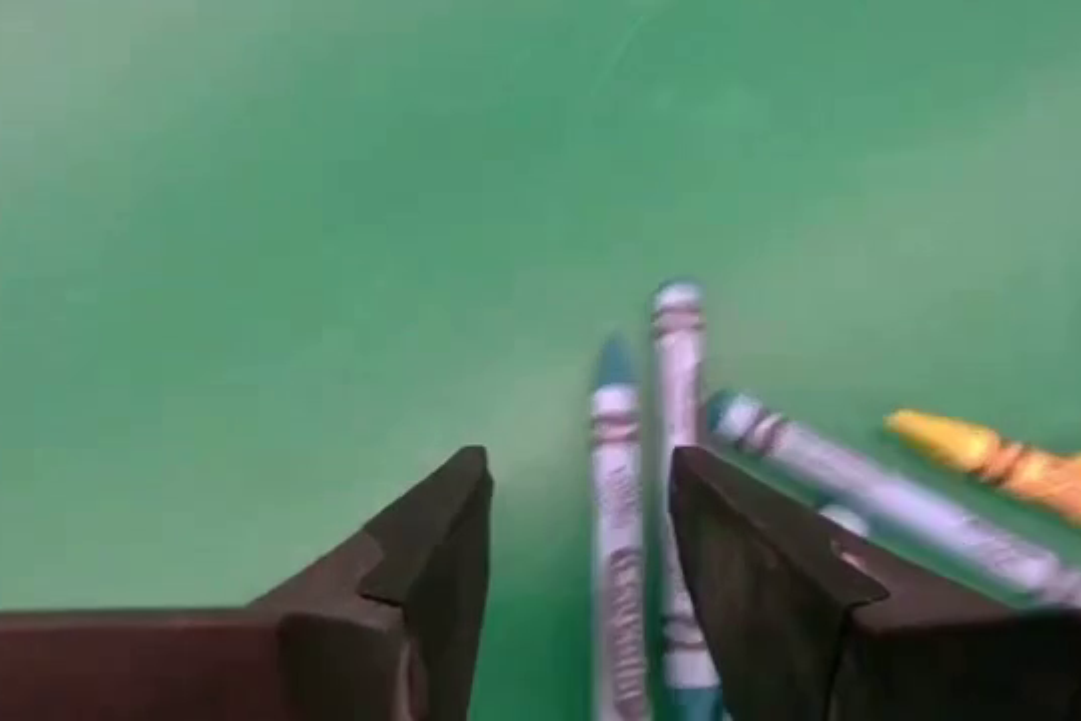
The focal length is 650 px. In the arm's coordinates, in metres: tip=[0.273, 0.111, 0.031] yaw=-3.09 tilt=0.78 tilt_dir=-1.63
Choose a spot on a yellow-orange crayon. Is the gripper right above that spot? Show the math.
Yellow-orange crayon: at (1015, 465)
Spot straight below the gripper: (555, 512)
Error right in the image ≈ 0.091 m
Error up in the image ≈ 0.007 m
Image right, in the arm's axes = (cos(yaw), sin(yaw)) = (cos(-3.09), sin(-3.09)) = (-0.999, -0.052)
Image up, in the arm's axes = (-sin(yaw), cos(yaw)) = (0.052, -0.999)
Move = error right × image right + error up × image up = 0.091 × (-0.999, -0.052) + 0.007 × (0.052, -0.999) = (-0.091, -0.012) m
New position = tip + move = (0.273, 0.111) + (-0.091, -0.012) = (0.182, 0.099) m
Distance to move = √((-0.091)² + (-0.012)²) = 0.092 m
Lined up (within 0.02 m)? 0.092 ≥ 0.02, so no
